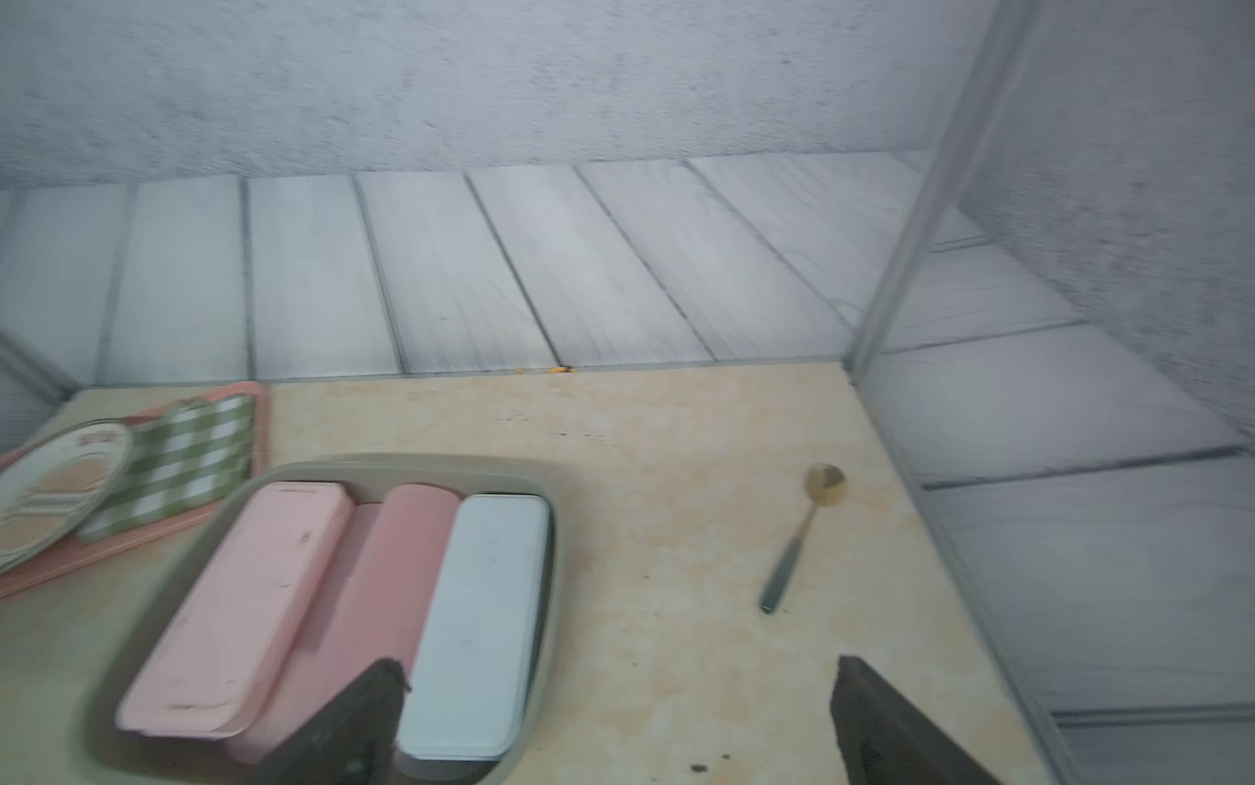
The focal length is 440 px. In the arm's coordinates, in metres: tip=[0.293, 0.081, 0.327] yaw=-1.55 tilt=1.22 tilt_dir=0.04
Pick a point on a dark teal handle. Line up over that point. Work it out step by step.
Dark teal handle: at (782, 574)
Going straight down, the gripper lands: below the image
Offset right in the image ≈ 0.143 m
Offset up in the image ≈ 0.164 m
Image right, in the arm's axes = (cos(yaw), sin(yaw)) = (cos(-1.55), sin(-1.55)) = (0.021, -1.000)
Image up, in the arm's axes = (-sin(yaw), cos(yaw)) = (1.000, 0.021)
Move = offset right × image right + offset up × image up = 0.143 × (0.021, -1.000) + 0.164 × (1.000, 0.021) = (0.167, -0.140) m
Target = tip + move = (0.293, 0.081) + (0.167, -0.140) = (0.460, -0.059) m
Length of the move = √(0.167² + (-0.140)²) = 0.218 m
Lined up already (within 0.02 m)? 0.218 ≥ 0.02, so no
